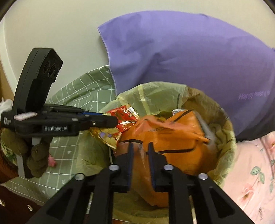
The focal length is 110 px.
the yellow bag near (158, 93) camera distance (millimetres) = 209
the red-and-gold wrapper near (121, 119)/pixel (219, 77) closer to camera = red-and-gold wrapper near (121, 119)
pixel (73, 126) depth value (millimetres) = 103
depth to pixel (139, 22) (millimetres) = 243
